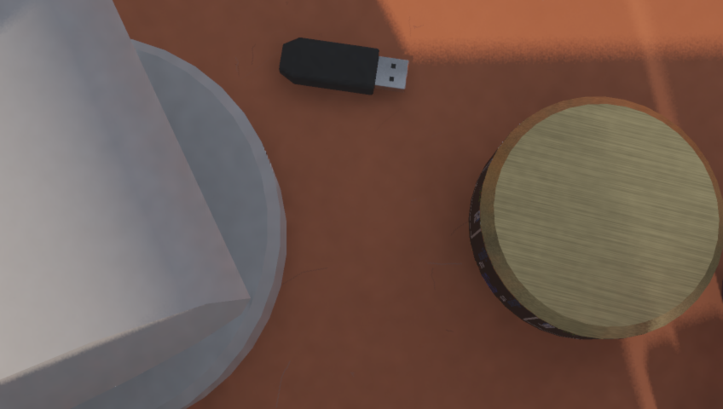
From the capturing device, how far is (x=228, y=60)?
310 millimetres

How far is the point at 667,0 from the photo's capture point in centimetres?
31.7

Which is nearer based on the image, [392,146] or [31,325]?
[31,325]

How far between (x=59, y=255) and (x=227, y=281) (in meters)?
0.039

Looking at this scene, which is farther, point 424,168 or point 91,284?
point 424,168

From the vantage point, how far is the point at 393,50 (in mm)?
312

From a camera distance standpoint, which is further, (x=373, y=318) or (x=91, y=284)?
(x=373, y=318)

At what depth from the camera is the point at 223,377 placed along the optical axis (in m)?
0.274

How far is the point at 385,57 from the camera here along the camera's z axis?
11.95 inches

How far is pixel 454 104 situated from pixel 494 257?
72 millimetres

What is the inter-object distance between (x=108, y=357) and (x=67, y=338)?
0.095 ft

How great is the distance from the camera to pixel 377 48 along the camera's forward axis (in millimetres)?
302

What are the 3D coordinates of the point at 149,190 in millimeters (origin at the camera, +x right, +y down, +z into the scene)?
(-37, -2, 138)

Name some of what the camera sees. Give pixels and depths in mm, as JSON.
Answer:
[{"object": "USB stick", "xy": [341, 66], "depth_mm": 300}]

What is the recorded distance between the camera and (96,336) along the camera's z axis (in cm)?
11.6

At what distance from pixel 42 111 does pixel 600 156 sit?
195mm

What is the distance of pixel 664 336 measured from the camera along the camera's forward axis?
0.294 meters

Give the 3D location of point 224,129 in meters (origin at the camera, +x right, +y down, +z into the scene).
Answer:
(-0.047, -0.026, 0.269)
